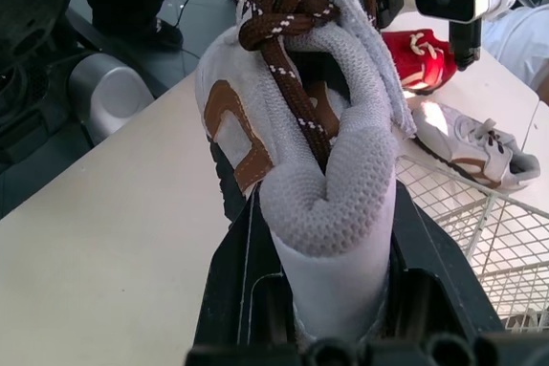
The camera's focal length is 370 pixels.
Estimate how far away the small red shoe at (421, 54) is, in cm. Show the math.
Actual span ≈ 8.0 cm
Endpoints: (412, 31), (435, 89)
Span in the image = √((435 − 412)² + (89 − 31)²) = 62 px
Distance from the camera = focal length × actual span ÷ span in the image = 370 × 8.0 ÷ 62 = 47.7 cm
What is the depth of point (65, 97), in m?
0.428
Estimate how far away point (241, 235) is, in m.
0.071
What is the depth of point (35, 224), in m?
0.279
